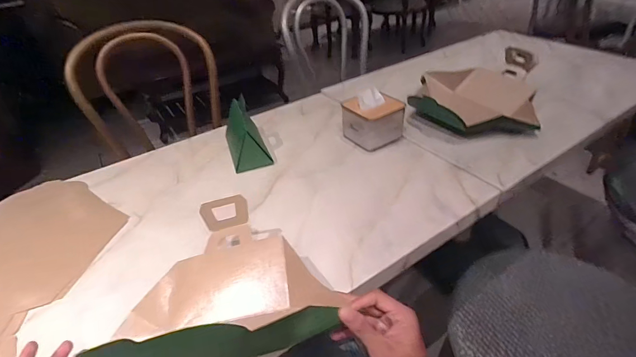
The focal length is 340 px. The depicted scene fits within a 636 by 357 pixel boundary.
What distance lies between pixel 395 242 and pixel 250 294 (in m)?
0.240

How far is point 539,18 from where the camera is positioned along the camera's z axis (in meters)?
1.990

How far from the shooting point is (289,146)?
801mm

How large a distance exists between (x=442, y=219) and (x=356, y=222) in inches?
5.78

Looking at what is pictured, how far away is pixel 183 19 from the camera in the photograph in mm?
2486

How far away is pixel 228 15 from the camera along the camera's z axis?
8.164 ft

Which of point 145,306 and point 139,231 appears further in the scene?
point 139,231

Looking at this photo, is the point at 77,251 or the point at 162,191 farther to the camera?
the point at 162,191

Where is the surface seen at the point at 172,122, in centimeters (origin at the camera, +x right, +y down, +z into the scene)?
(-98.5, -38.1, 229.3)

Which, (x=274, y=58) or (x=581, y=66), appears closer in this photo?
(x=581, y=66)

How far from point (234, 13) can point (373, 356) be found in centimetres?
262.3

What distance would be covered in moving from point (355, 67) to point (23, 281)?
4.129 feet

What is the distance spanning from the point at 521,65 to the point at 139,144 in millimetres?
1133

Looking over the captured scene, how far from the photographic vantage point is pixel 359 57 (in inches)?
55.30

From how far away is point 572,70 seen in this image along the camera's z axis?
3.104 feet

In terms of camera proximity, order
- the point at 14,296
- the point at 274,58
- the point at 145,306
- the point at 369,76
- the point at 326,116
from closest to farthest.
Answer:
the point at 145,306 → the point at 14,296 → the point at 326,116 → the point at 369,76 → the point at 274,58

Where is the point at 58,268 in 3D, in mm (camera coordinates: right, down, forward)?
(-422, 146, 550)

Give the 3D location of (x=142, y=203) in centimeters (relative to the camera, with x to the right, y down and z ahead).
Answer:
(-34.5, 5.0, 66.2)

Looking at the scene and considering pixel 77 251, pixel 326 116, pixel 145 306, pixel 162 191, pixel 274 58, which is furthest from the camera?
pixel 274 58

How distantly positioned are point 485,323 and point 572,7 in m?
1.459

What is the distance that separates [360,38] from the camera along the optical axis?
136.8cm

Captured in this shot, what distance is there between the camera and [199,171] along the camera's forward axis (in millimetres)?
726

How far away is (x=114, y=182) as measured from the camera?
0.729 m
